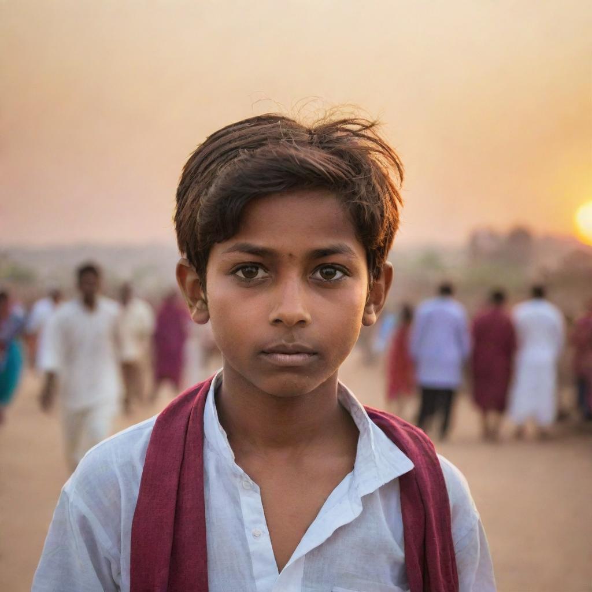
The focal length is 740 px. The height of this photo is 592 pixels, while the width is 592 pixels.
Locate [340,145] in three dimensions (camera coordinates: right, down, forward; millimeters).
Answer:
(103, -348, 1700)

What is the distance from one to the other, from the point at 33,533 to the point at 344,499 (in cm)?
453

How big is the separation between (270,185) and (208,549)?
0.77 m

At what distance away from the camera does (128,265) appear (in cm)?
3553

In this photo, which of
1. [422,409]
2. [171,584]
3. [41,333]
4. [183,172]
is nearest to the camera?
[171,584]

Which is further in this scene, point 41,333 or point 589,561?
point 41,333

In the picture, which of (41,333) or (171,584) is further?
(41,333)

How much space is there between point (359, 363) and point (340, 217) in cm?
1924

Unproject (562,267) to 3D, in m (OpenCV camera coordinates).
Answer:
(6.54, -0.69, 18.09)

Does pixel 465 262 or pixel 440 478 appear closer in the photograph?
pixel 440 478

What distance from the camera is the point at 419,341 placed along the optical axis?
9.68 m

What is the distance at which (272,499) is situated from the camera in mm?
1636

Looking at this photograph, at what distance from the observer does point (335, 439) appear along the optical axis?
1.78 metres

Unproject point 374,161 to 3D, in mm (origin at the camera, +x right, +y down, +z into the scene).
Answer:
(187, -319, 1746)

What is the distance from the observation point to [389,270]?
1.84 m

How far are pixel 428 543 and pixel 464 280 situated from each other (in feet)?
73.7

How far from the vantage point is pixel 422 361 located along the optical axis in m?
9.64

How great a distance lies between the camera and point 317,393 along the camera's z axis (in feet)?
5.72

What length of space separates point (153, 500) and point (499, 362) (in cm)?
884

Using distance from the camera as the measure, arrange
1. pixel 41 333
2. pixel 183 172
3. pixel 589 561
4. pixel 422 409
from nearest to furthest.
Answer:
pixel 183 172
pixel 589 561
pixel 422 409
pixel 41 333

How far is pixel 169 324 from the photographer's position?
12.0 meters

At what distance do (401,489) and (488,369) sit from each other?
28.1 feet

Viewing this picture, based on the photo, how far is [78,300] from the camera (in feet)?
21.3
